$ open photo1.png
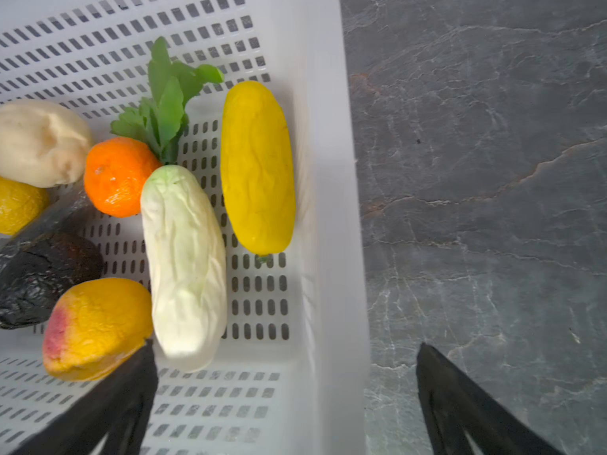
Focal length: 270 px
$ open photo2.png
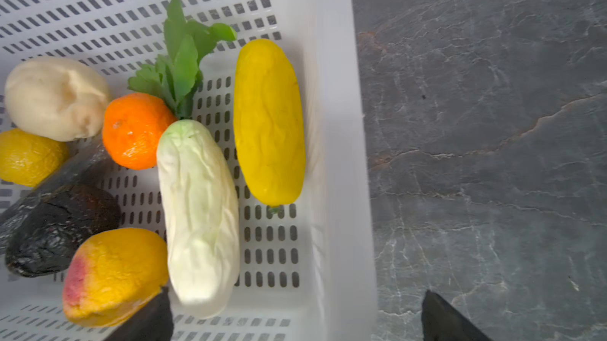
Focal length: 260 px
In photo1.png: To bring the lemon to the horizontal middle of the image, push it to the right.
